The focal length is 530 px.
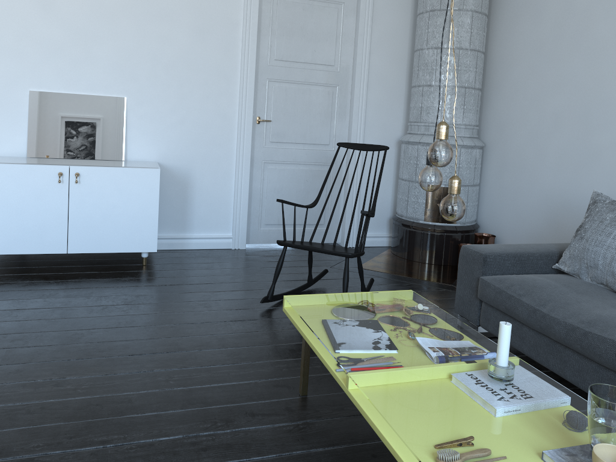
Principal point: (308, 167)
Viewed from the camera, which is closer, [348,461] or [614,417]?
[614,417]

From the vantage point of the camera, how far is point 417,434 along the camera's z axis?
31.1ft

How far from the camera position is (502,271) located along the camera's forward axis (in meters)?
2.89

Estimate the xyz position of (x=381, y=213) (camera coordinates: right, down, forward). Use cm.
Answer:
(70, 43, 504)

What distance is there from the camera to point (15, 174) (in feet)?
11.6

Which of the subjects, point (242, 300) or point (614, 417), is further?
point (242, 300)

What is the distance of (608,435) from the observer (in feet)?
3.86

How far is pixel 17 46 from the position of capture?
3.95 metres

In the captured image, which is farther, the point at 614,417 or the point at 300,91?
the point at 300,91

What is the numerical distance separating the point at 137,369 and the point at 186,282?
1.27 m

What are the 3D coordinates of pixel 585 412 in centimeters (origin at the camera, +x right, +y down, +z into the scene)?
(528, 466, 1007)

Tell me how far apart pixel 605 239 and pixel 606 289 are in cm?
24

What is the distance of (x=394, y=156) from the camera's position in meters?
5.02

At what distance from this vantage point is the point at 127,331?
107 inches

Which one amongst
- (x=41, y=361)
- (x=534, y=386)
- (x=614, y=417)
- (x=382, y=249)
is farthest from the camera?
(x=534, y=386)

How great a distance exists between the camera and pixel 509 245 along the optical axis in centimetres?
306

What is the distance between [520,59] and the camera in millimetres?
4308

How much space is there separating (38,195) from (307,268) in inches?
78.1

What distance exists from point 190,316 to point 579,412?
9.42 metres

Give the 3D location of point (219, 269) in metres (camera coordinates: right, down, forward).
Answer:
(-0.66, 0.76, 3.95)

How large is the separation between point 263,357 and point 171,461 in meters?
0.83

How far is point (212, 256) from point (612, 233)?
285cm

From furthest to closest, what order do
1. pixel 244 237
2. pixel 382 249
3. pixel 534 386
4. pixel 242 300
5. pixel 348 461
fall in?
pixel 534 386
pixel 382 249
pixel 244 237
pixel 242 300
pixel 348 461
